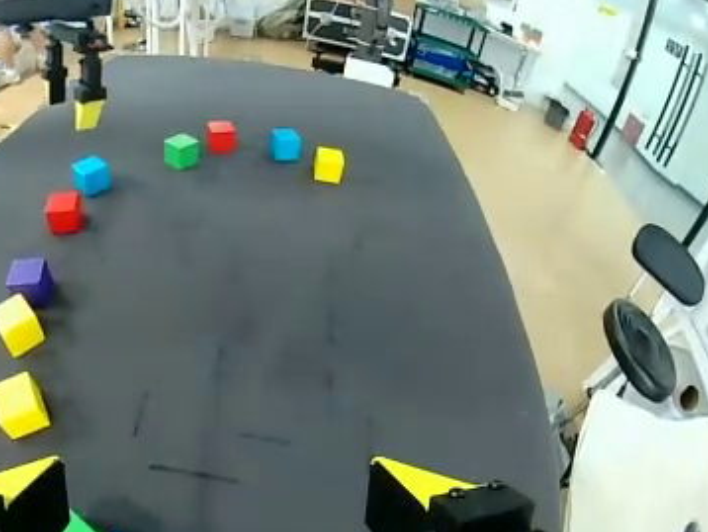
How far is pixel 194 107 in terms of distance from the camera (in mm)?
574

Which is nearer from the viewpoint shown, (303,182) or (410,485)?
(410,485)

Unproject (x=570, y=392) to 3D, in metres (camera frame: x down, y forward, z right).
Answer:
(0.455, 1.478, 0.909)

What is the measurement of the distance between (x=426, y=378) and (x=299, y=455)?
128 millimetres

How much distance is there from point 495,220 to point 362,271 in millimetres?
1919

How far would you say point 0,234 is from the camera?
0.308 meters

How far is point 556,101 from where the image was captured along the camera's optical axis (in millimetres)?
4046

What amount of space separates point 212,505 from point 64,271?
0.241 metres

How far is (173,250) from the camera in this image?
355 mm

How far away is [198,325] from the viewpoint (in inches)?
12.06

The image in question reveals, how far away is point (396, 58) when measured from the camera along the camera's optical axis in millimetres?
3472

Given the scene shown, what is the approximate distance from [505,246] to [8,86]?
344.9cm

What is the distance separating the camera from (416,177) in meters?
0.575

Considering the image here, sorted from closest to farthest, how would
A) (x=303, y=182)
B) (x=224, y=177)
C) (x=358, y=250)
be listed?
(x=358, y=250) → (x=224, y=177) → (x=303, y=182)

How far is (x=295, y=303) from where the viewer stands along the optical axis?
0.352m

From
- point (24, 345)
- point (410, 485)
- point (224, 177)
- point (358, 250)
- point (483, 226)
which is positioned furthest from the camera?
point (483, 226)

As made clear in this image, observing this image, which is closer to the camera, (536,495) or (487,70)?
(536,495)

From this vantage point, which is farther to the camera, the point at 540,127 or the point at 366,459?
the point at 540,127

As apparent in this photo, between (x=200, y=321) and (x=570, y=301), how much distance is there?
1.989 meters

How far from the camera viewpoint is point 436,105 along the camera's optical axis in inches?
127.24

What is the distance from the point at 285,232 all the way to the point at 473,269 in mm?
212

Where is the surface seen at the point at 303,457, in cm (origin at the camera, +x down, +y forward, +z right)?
(12.7, 25.8, -2.9)

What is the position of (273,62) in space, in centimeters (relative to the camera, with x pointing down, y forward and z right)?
(-168.8, 311.9, -54.7)
